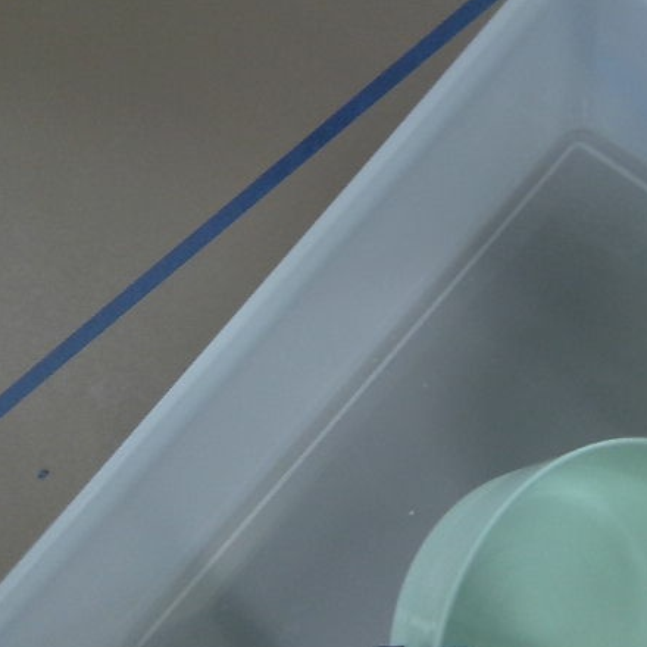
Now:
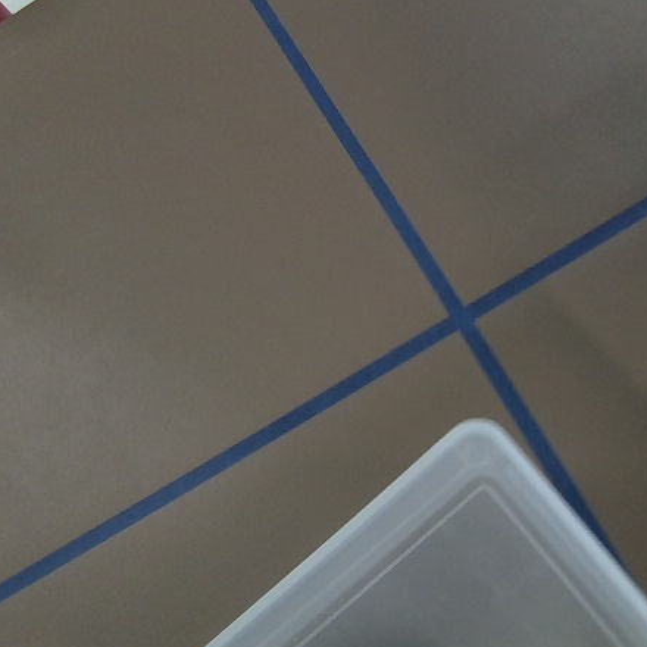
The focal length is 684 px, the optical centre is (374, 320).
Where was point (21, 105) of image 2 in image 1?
out of view
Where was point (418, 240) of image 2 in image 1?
out of view
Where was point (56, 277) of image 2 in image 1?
[23, 34]
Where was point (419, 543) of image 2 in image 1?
[516, 208]
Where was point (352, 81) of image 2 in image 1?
out of view
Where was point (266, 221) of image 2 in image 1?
out of view
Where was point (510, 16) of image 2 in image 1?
out of view
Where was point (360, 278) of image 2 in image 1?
out of view
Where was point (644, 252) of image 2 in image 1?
out of view
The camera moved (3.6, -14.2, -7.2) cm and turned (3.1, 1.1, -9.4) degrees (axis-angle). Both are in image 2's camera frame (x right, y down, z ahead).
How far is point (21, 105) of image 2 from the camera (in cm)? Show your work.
Match in image 1: out of view, so can't triangulate
Depth ≈ 51.1 cm
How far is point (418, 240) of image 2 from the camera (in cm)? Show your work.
Match in image 1: out of view, so can't triangulate
Depth ≈ 42.1 cm
